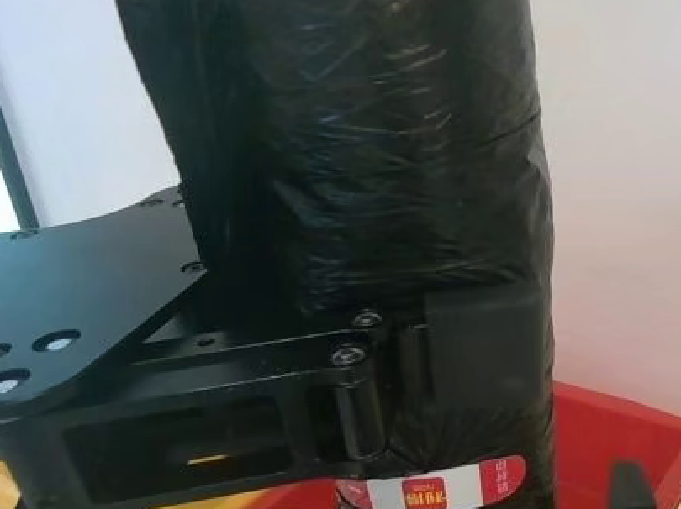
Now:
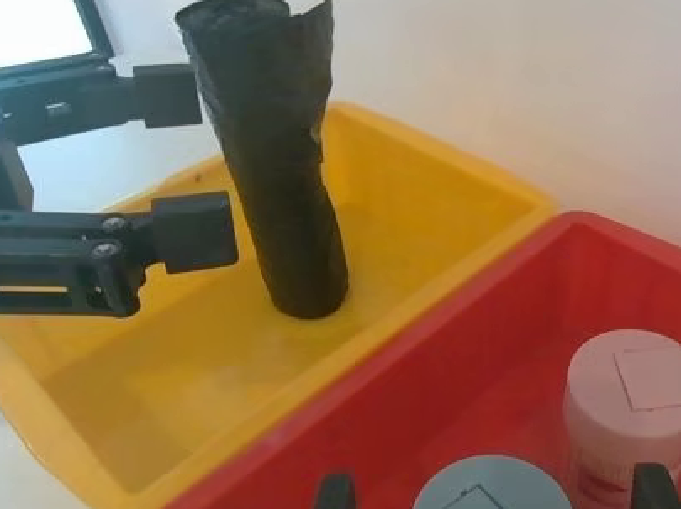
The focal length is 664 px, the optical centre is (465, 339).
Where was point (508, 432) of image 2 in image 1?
out of view
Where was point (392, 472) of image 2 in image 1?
out of view
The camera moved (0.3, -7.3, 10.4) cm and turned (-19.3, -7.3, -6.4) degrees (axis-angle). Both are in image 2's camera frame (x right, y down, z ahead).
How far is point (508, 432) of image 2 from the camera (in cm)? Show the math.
Match in image 1: out of view, so can't triangulate
Depth ~ 32.1 cm
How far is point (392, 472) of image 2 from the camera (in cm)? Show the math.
Match in image 1: out of view, so can't triangulate
Depth ~ 30.1 cm
